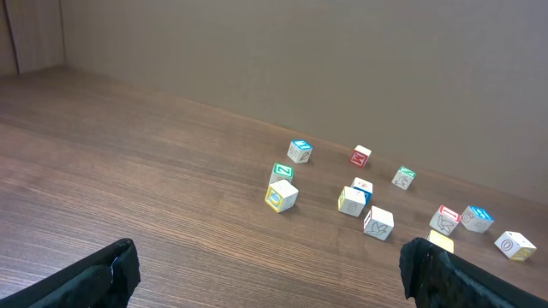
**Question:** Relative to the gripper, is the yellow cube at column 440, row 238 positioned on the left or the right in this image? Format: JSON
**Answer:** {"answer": "right"}

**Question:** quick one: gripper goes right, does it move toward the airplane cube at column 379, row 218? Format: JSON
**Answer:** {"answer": true}

